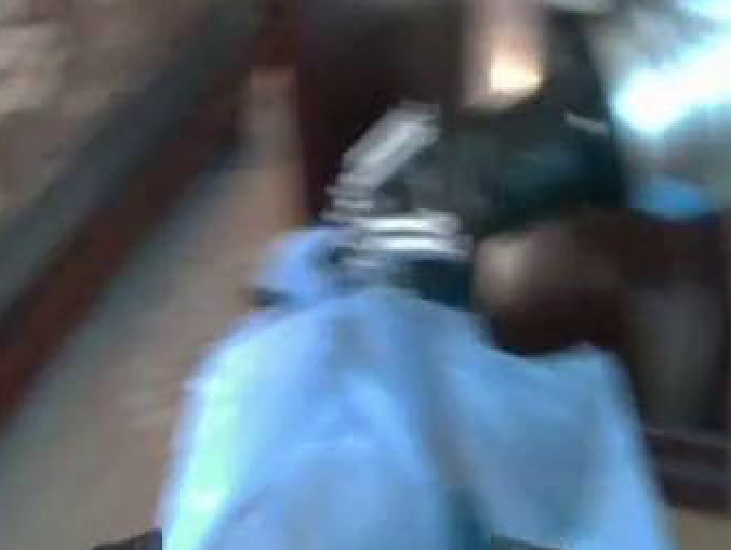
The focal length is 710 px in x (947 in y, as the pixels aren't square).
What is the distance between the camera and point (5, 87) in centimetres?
68.4

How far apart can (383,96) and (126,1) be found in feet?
1.32

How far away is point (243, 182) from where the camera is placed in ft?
4.34

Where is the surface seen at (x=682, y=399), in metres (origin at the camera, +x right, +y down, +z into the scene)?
(0.301, 0.090, 0.703)

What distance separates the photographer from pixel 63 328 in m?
0.87

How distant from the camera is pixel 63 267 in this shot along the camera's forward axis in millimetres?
884

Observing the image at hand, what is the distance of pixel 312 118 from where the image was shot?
0.69 m

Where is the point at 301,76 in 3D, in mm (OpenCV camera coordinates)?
(-63, -142, 678)

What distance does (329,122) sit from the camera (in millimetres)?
687

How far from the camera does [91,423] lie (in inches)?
35.09

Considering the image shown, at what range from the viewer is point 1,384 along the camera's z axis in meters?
0.76

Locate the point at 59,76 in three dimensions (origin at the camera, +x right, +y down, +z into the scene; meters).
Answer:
(-0.341, -0.166, 0.760)

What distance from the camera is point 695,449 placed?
2.358 feet
